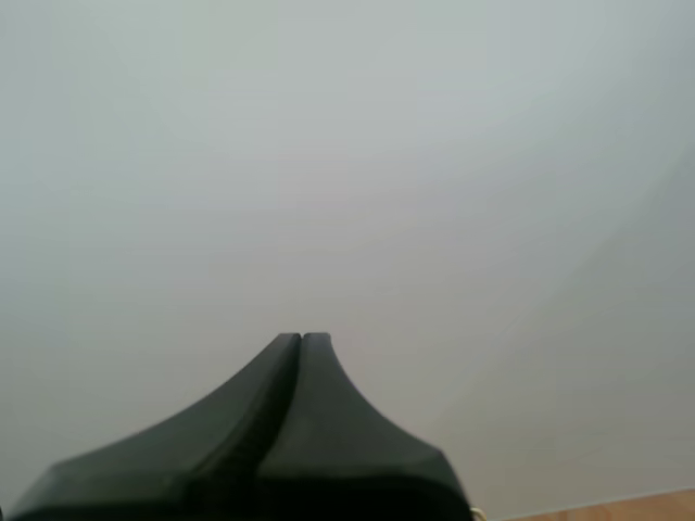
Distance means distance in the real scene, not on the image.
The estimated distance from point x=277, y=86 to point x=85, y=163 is 24 cm.
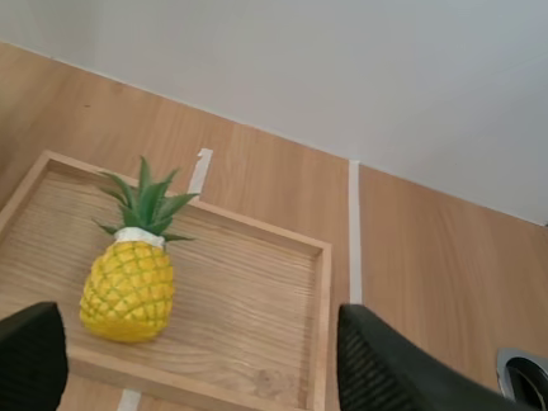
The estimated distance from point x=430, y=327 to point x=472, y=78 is 24 cm.
